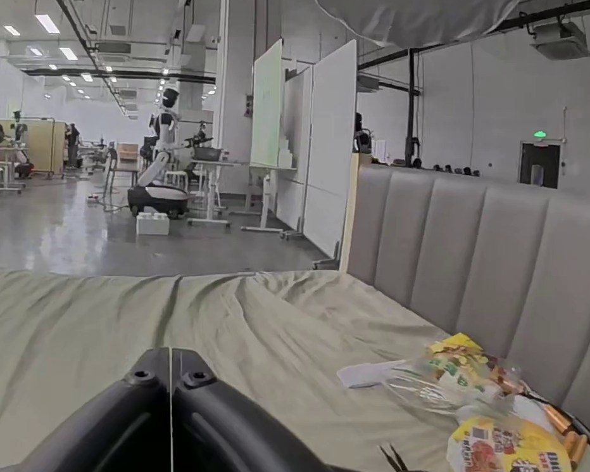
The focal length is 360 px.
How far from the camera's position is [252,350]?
0.66 meters

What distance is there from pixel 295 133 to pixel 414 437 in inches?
146.78

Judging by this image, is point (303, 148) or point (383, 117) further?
point (383, 117)

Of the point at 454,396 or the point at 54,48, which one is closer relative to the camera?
the point at 454,396

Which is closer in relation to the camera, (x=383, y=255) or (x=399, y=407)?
(x=399, y=407)

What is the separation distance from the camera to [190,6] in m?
6.13

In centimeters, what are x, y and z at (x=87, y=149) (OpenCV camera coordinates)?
(-405.1, -172.4, 612.7)

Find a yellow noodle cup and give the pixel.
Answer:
(510, 468)

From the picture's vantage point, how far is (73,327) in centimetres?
59.0

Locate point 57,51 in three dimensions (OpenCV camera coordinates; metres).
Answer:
(-4.842, -4.019, 5.763)

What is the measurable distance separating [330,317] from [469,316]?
0.32m

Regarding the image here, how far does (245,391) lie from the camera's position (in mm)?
535

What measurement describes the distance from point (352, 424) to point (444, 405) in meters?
0.16

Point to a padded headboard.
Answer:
(551, 277)

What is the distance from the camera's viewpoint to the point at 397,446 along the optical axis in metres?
0.45

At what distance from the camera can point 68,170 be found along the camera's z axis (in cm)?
603.5

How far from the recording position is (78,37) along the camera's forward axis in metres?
5.84

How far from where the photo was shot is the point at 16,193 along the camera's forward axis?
4351 millimetres

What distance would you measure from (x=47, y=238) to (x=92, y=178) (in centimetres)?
385.3
